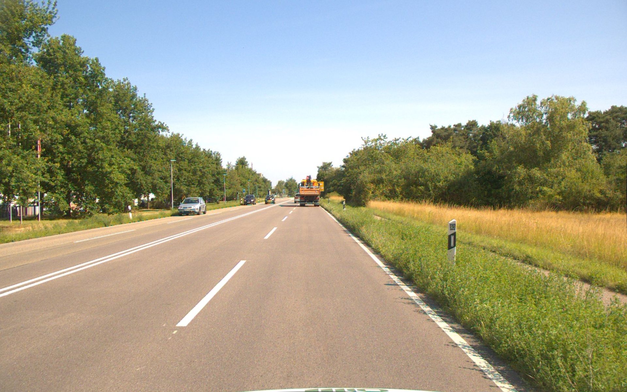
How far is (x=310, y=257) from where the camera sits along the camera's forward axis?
505 inches

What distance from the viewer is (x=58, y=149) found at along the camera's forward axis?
3980cm

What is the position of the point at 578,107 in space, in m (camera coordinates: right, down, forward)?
(24.22, -7.56, 49.13)

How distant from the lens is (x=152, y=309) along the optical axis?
699 centimetres

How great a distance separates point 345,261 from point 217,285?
13.1 ft

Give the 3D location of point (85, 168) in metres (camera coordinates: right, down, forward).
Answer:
(-21.55, -2.17, 48.70)

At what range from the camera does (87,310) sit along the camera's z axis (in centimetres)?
703

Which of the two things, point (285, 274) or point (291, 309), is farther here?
point (285, 274)

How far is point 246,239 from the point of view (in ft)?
57.8

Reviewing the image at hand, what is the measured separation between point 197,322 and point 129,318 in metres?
0.85

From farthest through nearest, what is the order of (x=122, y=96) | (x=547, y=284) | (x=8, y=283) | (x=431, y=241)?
(x=122, y=96) > (x=431, y=241) > (x=8, y=283) > (x=547, y=284)

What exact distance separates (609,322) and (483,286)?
2107 mm

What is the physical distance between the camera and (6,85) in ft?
95.7

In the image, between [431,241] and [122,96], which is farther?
[122,96]

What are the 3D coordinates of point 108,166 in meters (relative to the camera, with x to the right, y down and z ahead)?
(-16.97, -2.05, 42.62)

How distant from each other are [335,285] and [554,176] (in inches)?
1743

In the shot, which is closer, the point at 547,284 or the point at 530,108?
the point at 547,284

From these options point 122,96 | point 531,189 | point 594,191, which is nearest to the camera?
point 594,191

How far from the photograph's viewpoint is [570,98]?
4902 cm

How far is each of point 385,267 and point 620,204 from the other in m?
33.9

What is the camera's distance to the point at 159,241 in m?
16.8

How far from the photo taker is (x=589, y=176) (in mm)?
41319

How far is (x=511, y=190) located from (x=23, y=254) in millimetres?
42683
